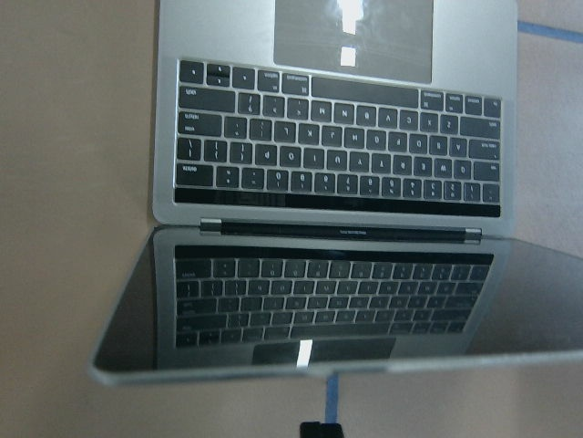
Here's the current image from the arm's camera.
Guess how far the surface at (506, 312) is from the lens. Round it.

It's about 0.18 metres away.

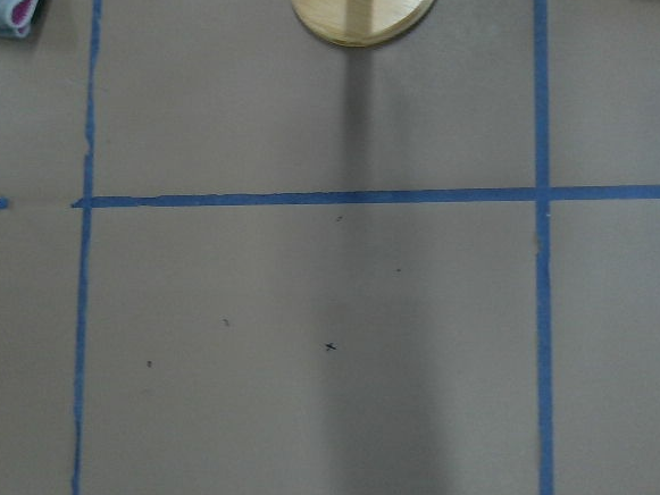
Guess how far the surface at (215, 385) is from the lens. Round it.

It's about 0.45 metres away.

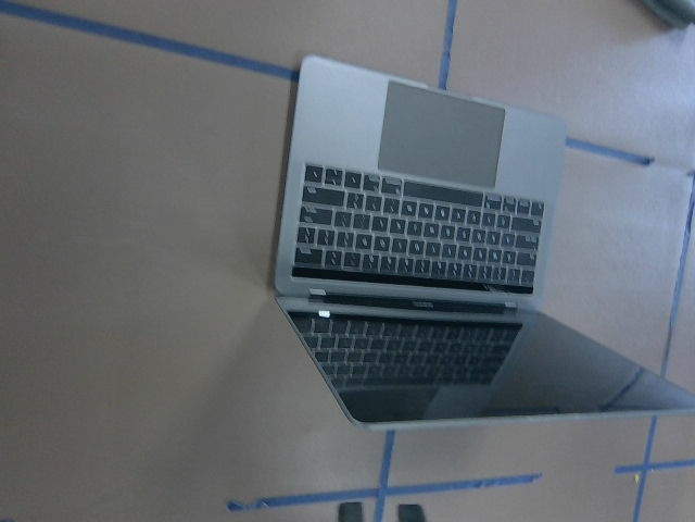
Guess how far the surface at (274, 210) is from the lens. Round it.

It's about 0.45 metres away.

